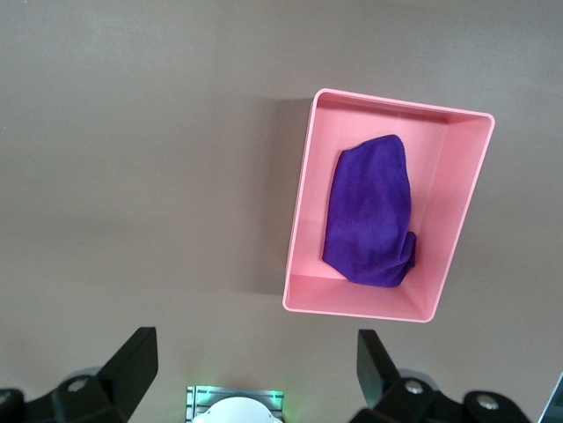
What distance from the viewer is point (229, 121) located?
1.714ft

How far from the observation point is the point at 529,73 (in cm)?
51.9

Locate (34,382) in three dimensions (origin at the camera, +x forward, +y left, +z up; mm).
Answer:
(661, 487, -332)

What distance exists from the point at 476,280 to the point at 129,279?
633 mm

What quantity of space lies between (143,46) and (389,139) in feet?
1.276

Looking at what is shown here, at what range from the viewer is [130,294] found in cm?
60.9

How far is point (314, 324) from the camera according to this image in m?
0.647

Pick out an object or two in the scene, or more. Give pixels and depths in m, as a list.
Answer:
- cloth (369, 211): 0.560 m

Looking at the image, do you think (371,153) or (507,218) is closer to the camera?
(371,153)

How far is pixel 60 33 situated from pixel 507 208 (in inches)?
29.65

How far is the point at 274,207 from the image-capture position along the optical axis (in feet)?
1.869

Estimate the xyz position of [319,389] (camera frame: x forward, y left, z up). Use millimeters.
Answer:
(697, -74, -362)

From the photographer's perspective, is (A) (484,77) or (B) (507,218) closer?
(A) (484,77)

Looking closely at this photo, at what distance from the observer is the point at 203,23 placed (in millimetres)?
478

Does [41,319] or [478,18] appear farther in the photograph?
[41,319]

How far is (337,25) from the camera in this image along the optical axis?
487 mm

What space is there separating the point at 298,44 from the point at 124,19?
247 mm

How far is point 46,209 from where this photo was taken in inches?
21.75
